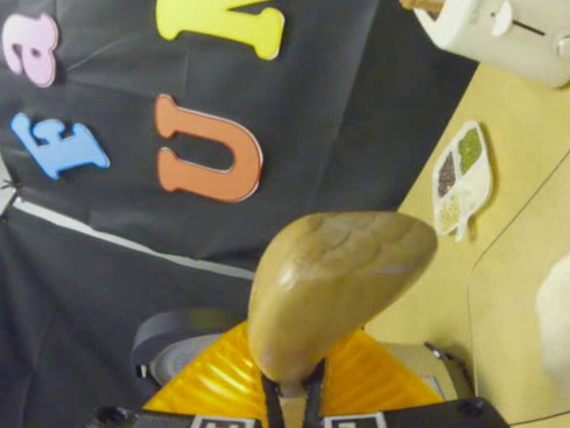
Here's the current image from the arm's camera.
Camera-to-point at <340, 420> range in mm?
74 mm
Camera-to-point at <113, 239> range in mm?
1220 mm
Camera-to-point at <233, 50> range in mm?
706 mm
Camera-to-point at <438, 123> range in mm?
715 mm
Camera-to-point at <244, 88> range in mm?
766 mm
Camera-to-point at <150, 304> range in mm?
1137 mm
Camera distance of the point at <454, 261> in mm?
561 mm
